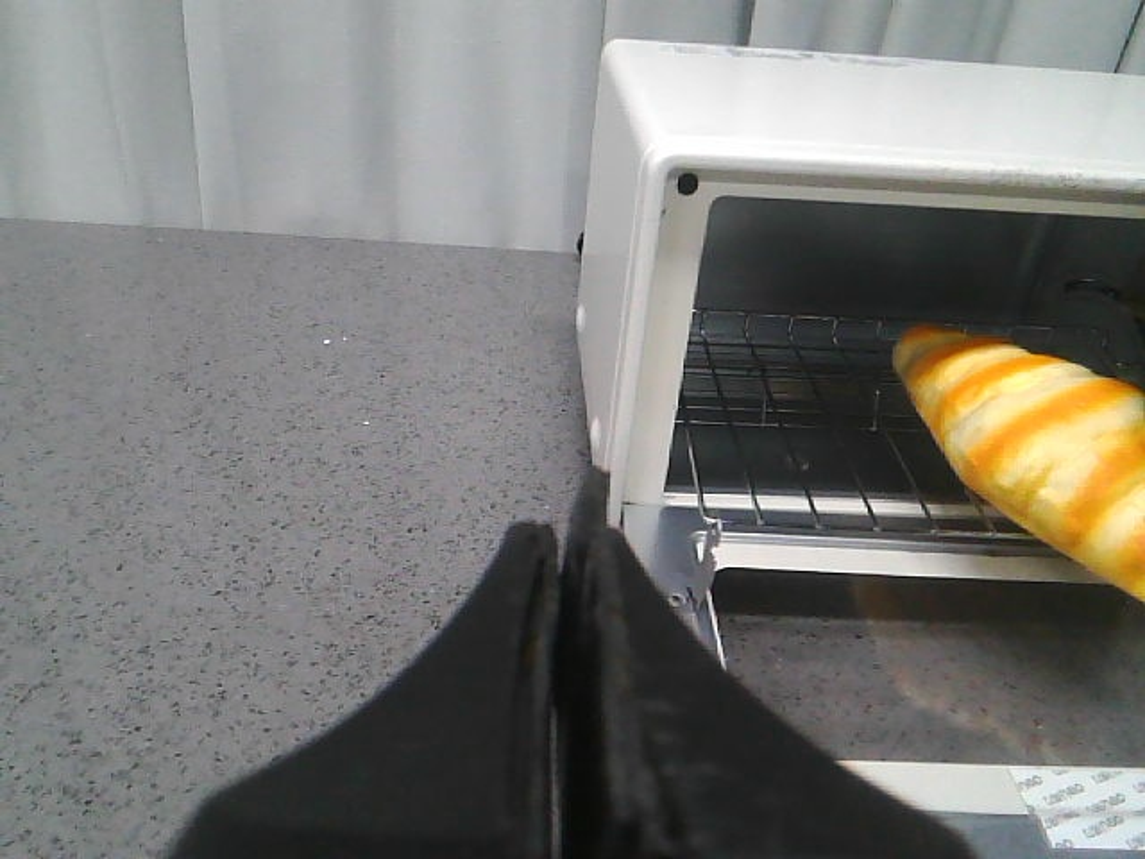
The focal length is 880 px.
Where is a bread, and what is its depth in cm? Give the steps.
Pixel: (1043, 433)
Edge pixels: (999, 507), (1084, 368)
Apparent span = √((1084 − 999)² + (507 − 368)²) = 163 px
Actual span ≈ 6.6 cm
Depth = focal length × actual span / apparent span = 880 × 6.6 / 163 = 35.6 cm
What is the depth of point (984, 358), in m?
0.37
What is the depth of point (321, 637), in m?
0.37
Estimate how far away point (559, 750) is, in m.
0.10
